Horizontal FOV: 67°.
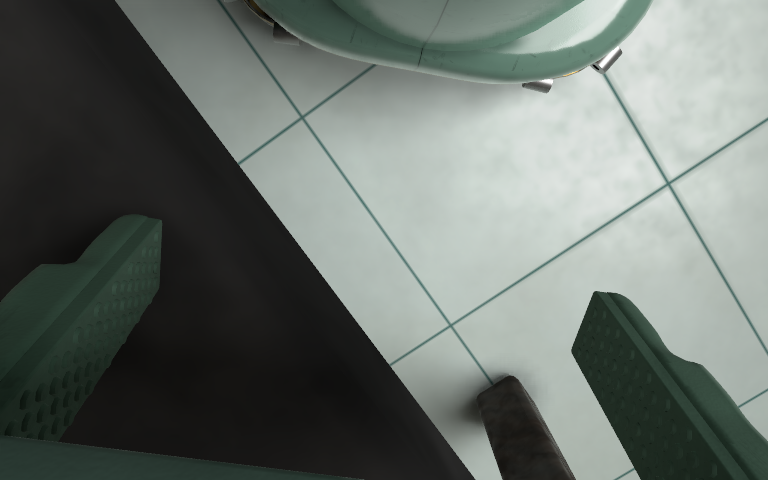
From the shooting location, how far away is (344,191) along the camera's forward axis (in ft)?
2.919

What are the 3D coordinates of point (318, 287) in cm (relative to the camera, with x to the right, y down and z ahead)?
(-2.1, 1.5, 18.7)

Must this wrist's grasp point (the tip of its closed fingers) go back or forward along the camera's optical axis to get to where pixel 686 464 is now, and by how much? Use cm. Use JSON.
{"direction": "back", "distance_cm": 4.5}

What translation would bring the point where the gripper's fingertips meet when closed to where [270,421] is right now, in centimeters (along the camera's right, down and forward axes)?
(-3.0, 3.7, 0.7)

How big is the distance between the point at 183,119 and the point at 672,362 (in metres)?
0.141

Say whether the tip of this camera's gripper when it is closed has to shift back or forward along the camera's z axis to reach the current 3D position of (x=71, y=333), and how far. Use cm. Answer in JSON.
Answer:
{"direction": "back", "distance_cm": 5.4}

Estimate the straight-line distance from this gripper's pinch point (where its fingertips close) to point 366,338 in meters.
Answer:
0.054

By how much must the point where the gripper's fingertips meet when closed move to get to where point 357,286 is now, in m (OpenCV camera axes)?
(-0.041, 0.061, 0.771)

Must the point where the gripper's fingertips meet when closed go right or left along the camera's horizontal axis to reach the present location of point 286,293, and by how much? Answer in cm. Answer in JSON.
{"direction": "left", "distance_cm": 2.5}

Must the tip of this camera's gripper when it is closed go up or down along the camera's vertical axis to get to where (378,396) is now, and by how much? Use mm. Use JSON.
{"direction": "down", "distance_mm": 34}

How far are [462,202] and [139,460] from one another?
85.2 centimetres

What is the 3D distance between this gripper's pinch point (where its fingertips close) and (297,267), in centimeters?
3.8

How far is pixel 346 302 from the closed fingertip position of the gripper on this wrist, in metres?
0.784

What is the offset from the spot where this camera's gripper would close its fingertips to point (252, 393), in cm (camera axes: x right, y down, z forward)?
(-3.4, 2.9, 0.5)

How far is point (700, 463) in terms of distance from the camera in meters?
0.104

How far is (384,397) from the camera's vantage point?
0.584 ft

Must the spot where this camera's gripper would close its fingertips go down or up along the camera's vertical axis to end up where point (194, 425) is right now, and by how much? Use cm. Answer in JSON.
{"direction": "down", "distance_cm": 3.8}

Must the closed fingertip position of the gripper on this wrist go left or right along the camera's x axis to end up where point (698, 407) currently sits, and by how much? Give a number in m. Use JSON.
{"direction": "right", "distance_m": 0.062}

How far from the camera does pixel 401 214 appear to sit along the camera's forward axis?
89.9cm

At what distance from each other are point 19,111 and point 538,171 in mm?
817
